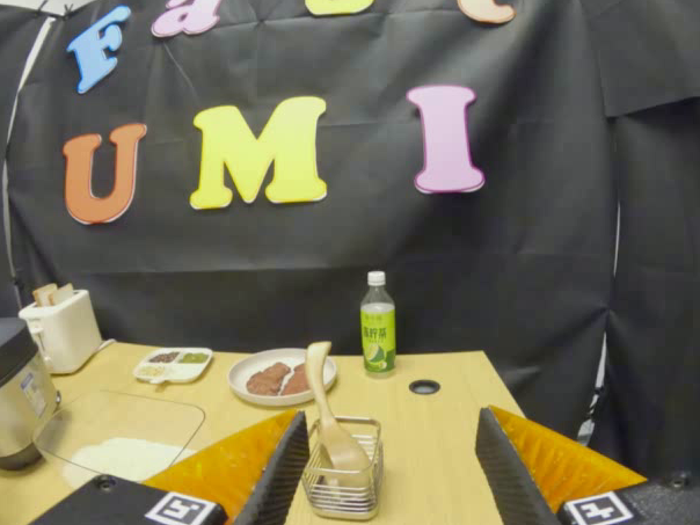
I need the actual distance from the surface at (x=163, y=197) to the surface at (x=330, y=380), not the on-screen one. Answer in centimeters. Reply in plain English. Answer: Approximately 68.3 centimetres.
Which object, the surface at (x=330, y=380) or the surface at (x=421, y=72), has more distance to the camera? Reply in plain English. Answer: The surface at (x=421, y=72) is deeper.
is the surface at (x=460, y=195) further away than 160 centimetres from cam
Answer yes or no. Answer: no
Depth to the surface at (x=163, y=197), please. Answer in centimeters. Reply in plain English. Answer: Somewhere near 89.5 centimetres.
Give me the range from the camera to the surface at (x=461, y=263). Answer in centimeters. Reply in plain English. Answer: The camera is 89.9 centimetres from the surface at (x=461, y=263).
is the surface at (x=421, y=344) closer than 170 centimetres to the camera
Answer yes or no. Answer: yes
